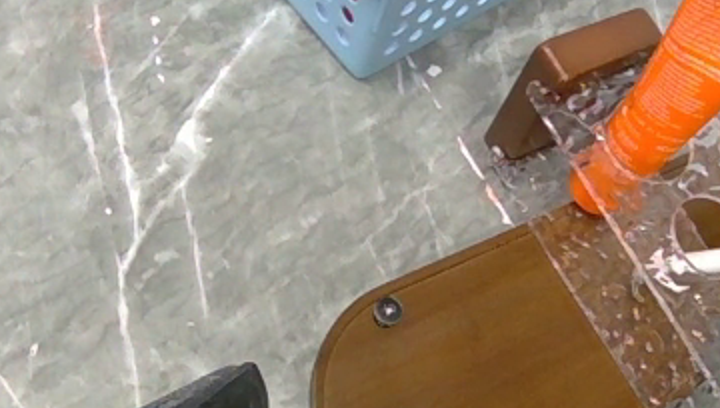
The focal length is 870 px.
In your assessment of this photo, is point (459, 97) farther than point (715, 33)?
Yes

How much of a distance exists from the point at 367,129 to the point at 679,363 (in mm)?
179

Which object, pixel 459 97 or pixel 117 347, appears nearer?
pixel 117 347

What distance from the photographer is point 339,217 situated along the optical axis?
0.396 meters

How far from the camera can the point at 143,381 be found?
35.1 centimetres

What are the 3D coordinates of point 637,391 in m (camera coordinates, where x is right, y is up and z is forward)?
(0.117, -0.079, 0.349)

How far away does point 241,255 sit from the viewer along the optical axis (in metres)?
0.380

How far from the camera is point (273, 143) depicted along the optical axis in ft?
1.331

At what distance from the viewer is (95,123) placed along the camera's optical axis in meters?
0.396

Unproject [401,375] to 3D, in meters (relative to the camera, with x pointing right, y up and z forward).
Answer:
(0.016, -0.067, 0.340)

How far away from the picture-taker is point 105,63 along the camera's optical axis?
0.409m

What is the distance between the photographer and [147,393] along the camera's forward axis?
35.0cm

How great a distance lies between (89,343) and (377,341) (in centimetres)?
10.9

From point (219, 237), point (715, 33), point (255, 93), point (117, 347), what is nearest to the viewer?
point (715, 33)

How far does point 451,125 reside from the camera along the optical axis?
0.426m

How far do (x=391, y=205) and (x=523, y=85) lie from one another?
0.284ft

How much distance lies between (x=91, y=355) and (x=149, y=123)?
104mm

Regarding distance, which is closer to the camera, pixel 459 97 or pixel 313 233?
pixel 313 233

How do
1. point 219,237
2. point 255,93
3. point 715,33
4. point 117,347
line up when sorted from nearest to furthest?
point 715,33, point 117,347, point 219,237, point 255,93

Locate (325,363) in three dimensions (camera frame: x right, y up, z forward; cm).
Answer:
(-1.3, -6.1, 33.7)

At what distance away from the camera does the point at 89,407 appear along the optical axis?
34.4cm

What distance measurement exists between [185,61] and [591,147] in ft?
0.618

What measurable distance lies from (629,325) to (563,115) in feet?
0.314
